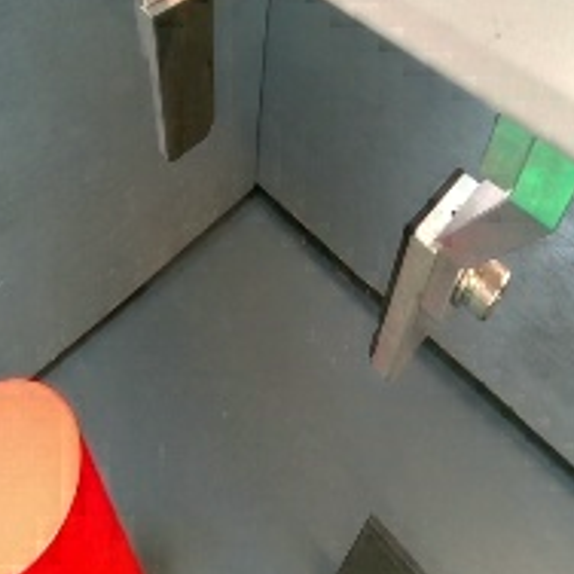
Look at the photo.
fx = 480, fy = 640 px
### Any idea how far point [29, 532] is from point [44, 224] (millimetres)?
228 millimetres

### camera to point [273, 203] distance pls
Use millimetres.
419 millimetres

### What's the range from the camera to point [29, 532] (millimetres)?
121 millimetres

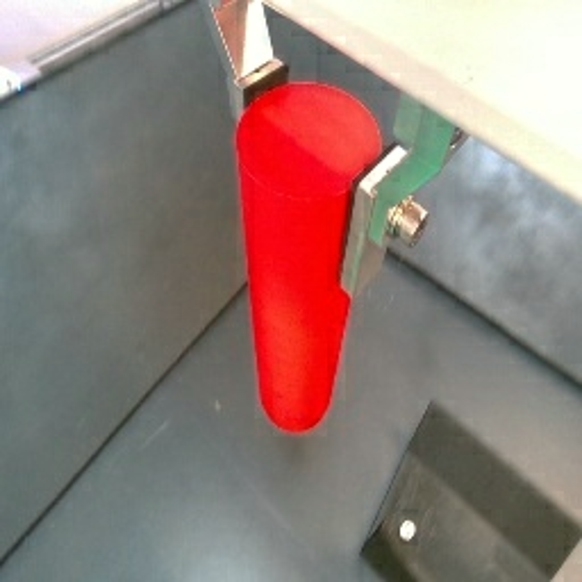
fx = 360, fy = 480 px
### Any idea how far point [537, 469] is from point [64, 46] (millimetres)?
891 millimetres

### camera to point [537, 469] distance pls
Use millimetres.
307 millimetres

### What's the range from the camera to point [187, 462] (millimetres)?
309 millimetres

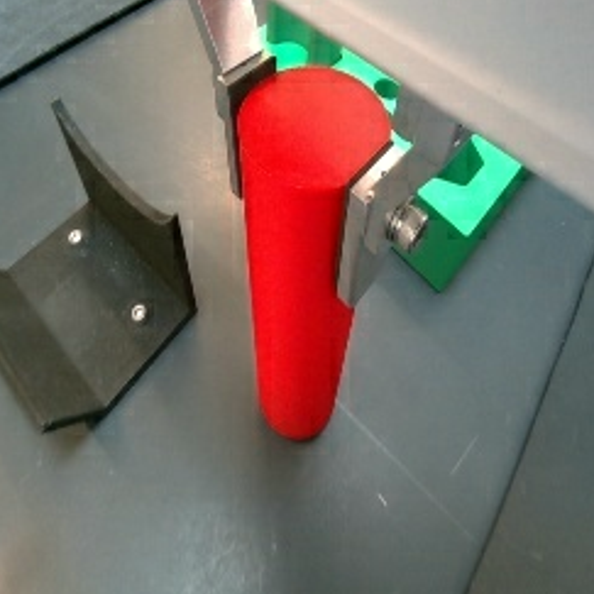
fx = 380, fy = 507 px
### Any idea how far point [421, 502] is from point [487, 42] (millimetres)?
208 millimetres

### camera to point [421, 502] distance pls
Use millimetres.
226 millimetres

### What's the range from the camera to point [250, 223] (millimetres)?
138 millimetres

